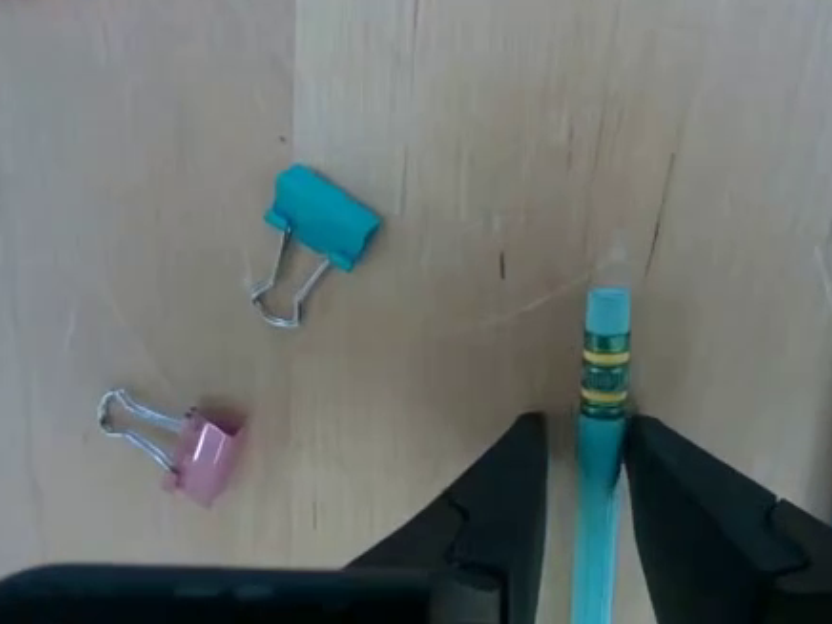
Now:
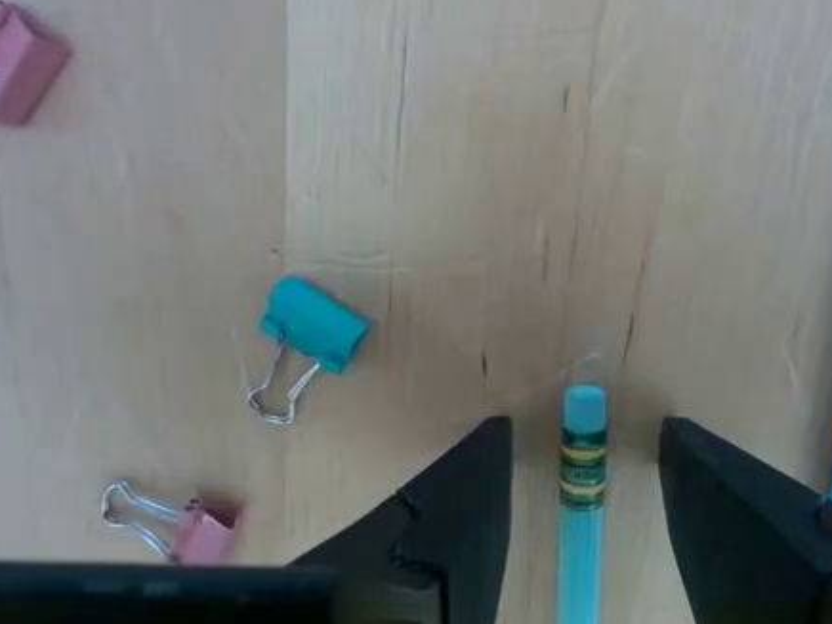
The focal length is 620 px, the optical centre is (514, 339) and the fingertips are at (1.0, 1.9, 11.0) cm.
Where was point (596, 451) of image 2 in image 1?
[619, 355]
